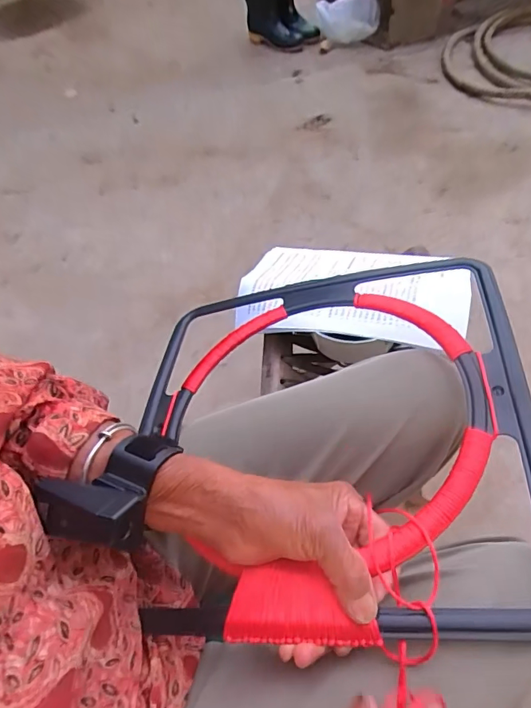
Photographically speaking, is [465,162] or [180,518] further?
[465,162]

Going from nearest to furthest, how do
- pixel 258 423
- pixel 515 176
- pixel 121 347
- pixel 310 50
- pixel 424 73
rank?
pixel 258 423 < pixel 121 347 < pixel 515 176 < pixel 424 73 < pixel 310 50

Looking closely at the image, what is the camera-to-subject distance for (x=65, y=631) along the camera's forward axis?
0.25 metres

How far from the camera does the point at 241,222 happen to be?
1155mm

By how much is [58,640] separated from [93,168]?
1524 millimetres

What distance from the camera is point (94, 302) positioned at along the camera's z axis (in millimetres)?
1114

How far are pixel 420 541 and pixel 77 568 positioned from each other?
0.734 ft

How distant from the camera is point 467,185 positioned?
1.18m

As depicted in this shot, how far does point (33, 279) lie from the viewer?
1185 millimetres

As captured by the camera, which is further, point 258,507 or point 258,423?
point 258,423

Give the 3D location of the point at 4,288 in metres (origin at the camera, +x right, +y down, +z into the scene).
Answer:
(-0.643, -0.153, 1.215)

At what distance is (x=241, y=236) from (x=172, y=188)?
31.2 centimetres

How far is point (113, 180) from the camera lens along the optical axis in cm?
142.3

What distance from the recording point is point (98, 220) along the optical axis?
130.0cm

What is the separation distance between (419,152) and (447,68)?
1.627 feet

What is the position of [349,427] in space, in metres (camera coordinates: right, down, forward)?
(0.072, 0.064, 0.370)

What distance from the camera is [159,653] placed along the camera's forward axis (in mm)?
301

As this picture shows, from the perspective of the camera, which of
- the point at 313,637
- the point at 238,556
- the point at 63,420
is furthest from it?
the point at 63,420

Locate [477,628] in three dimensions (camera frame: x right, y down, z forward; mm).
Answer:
(121, 158, 234)

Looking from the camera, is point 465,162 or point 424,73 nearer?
point 465,162

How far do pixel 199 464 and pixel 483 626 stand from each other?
0.648ft

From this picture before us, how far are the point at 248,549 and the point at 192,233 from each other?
1006 mm

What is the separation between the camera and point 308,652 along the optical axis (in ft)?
0.82
